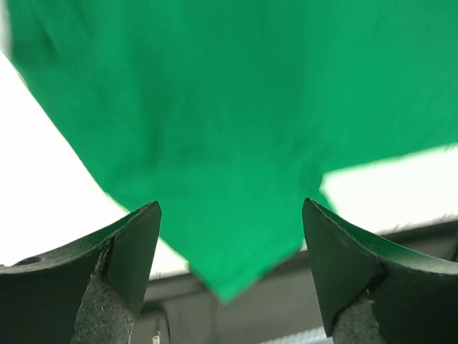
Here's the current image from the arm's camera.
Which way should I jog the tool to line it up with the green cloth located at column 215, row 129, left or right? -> From what I can see, left.
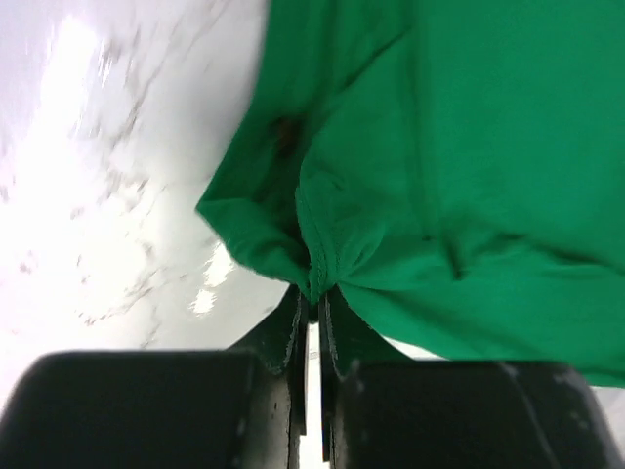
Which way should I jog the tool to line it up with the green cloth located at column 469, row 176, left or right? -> From what I can see, right.
